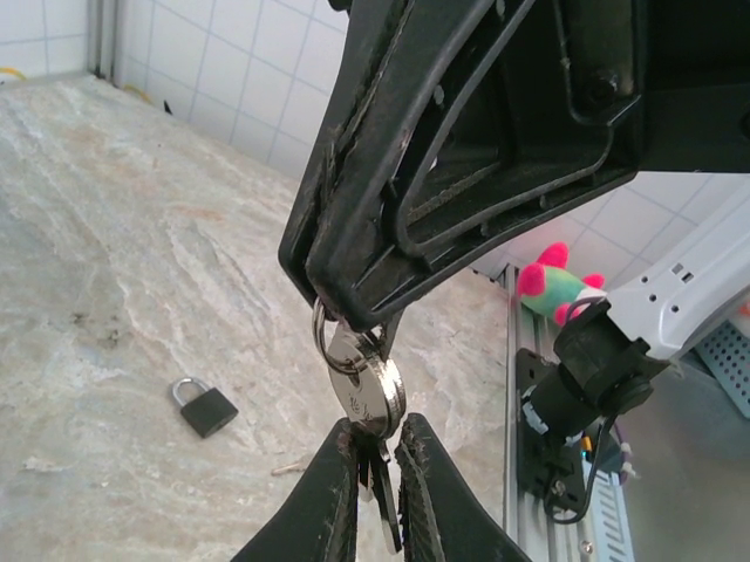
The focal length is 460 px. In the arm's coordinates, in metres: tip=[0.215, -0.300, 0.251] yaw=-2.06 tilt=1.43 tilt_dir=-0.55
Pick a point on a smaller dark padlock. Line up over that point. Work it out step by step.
Smaller dark padlock: at (206, 412)
Spot straight below the gripper: below the picture
Offset right in the picture ≈ -0.041 m
Offset up in the picture ≈ 0.160 m
Picture right, in the arm's axes = (cos(yaw), sin(yaw)) = (cos(-2.06), sin(-2.06)) = (-0.470, -0.883)
Picture up, in the arm's axes = (-sin(yaw), cos(yaw)) = (0.883, -0.470)
Move = offset right × picture right + offset up × picture up = -0.041 × (-0.470, -0.883) + 0.160 × (0.883, -0.470) = (0.161, -0.039) m
Goal = tip + move = (0.215, -0.300) + (0.161, -0.039) = (0.376, -0.339) m
Length of the move = √(0.161² + (-0.039)²) = 0.166 m
Lined up to begin with (within 0.02 m)? 0.166 ≥ 0.02, so no
